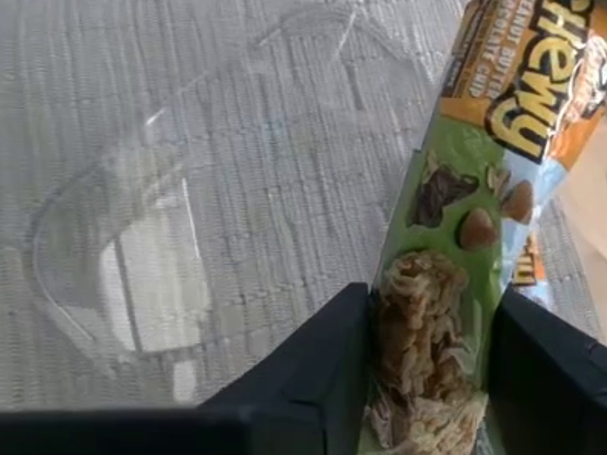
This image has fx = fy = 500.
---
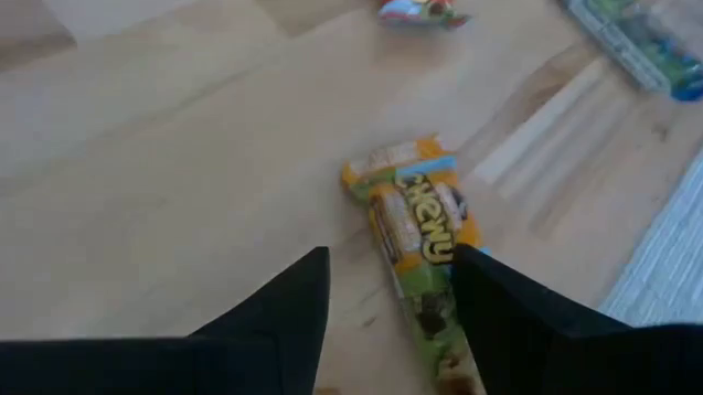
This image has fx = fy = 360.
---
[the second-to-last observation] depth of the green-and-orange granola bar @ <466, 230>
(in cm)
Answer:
8 cm
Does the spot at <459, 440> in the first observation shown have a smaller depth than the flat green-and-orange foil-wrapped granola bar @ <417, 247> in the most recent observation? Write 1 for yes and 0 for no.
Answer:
1
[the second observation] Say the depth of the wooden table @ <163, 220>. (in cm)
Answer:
11 cm
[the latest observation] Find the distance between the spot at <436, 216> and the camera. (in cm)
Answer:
12 cm
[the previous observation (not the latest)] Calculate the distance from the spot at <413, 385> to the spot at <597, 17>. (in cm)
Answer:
7 cm
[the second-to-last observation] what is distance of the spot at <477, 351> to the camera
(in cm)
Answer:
8 cm
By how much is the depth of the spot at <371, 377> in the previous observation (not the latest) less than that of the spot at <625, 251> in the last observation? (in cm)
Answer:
5 cm
